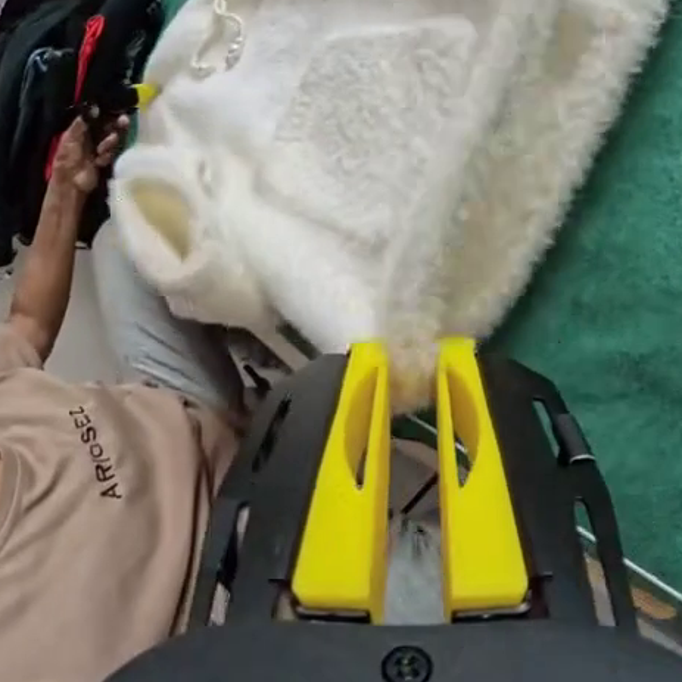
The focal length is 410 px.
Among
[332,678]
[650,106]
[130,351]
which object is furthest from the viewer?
[130,351]

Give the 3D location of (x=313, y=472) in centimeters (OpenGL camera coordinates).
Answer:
(-0.6, -2.6, -8.1)

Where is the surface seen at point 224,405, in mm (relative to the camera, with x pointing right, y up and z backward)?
(-164, -89, -571)

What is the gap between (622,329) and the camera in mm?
158

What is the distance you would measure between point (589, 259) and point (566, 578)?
158 mm

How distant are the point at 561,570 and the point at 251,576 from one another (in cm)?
5.2

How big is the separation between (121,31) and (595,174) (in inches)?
33.48

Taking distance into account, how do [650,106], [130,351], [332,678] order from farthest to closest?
[130,351], [650,106], [332,678]

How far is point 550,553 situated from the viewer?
0.190ft

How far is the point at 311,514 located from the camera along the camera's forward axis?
0.239ft

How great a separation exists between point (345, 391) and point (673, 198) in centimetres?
16.7

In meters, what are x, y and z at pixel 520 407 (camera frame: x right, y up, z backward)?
(0.041, -0.015, -0.087)

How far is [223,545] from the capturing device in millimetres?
69

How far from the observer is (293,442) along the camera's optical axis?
88mm

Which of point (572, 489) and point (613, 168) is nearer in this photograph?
point (572, 489)

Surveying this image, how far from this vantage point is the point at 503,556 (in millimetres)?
60

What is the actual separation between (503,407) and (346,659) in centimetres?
6.3

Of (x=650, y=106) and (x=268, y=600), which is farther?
(x=650, y=106)

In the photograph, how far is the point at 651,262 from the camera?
5.77 inches

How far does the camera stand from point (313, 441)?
88mm

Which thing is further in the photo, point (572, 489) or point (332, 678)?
point (572, 489)

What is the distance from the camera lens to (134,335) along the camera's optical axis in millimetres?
553

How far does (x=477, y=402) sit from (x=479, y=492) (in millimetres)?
25
